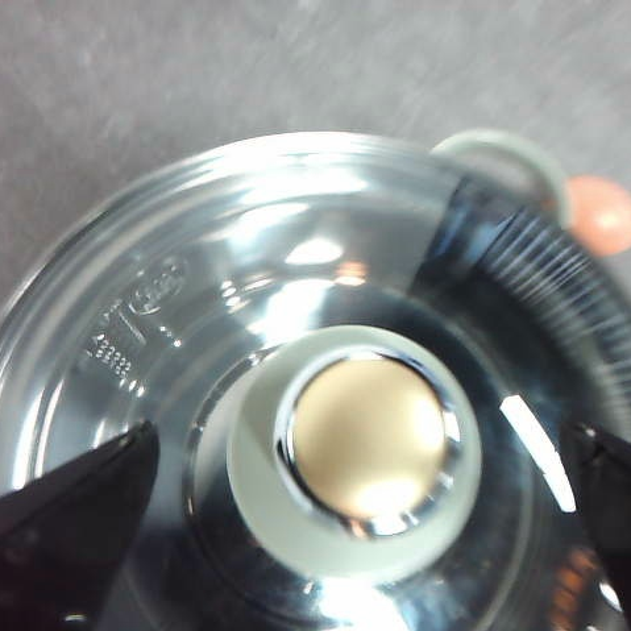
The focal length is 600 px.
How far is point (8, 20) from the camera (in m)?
0.393
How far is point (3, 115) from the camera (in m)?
0.371
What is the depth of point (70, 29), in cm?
39.6
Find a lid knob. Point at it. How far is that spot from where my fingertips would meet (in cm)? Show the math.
Where the fingertips would meet: at (359, 437), depth ≈ 13.3 cm
Lid knob: at (357, 449), depth ≈ 14.5 cm
Forward = object depth - fingertip depth = 14.5 - 13.3 = 1.2 cm
Right of the fingertips ≈ -0.1 cm
Down from the fingertips ≈ 0.6 cm
Straight-line distance = sqrt(forward^2 + right^2 + down^2) = sqrt(1.2^2 + (-0.1)^2 + 0.6^2) = 1.3 cm
